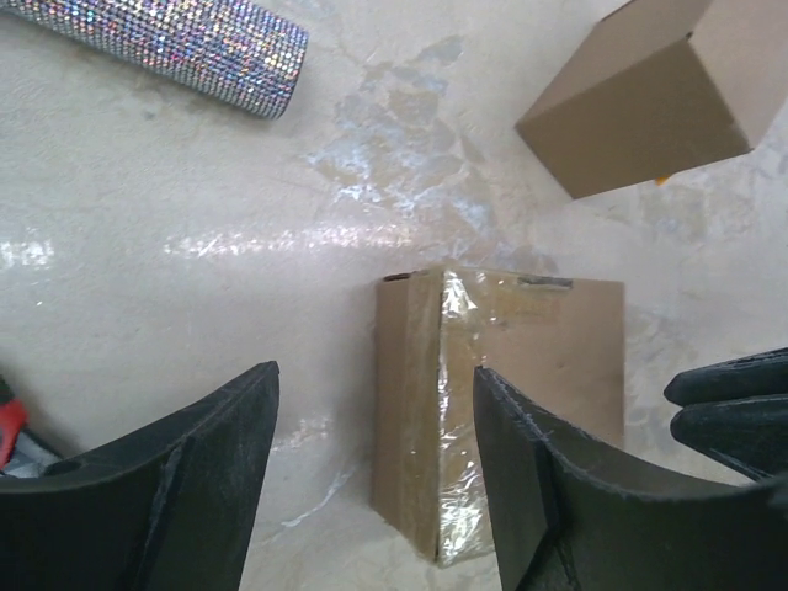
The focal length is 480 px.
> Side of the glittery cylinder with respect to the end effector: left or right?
left
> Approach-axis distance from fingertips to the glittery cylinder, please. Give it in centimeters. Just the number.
10.6
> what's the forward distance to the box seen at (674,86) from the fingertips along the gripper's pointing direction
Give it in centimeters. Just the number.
12.4
